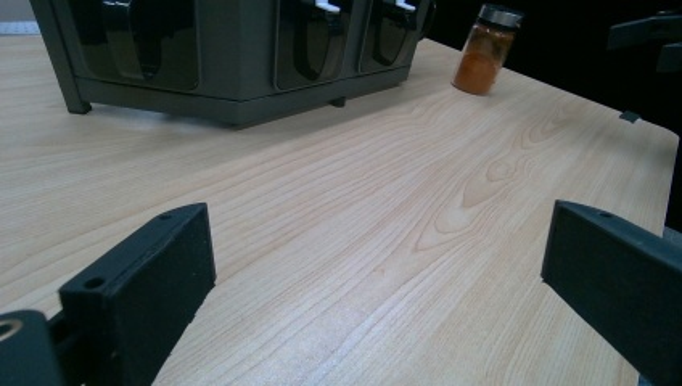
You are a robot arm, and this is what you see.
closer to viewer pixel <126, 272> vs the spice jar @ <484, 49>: pixel <126, 272>
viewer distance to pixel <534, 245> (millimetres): 257
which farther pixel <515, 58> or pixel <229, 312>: pixel <515, 58>
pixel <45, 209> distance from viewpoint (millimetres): 208
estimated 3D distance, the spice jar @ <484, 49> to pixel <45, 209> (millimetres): 494
